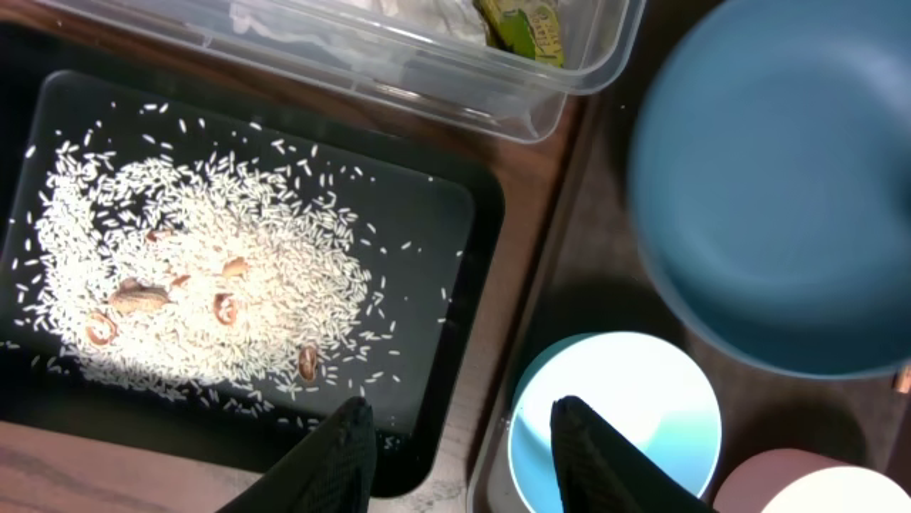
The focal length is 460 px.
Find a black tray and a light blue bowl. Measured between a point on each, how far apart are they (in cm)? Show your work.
Black tray: at (432, 200), depth ≈ 27.7 cm
Light blue bowl: at (621, 369), depth ≈ 29.0 cm
Offset in the image plane ≈ 15.8 cm
Depth offset = 29.0 − 27.7 = 1.3 cm
Straight-line distance = √(offset in the image plane² + depth offset²) = √(15.8² + 1.3²) = 15.9 cm
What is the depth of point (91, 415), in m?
0.258
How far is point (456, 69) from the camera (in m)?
0.197
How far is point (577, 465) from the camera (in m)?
0.072
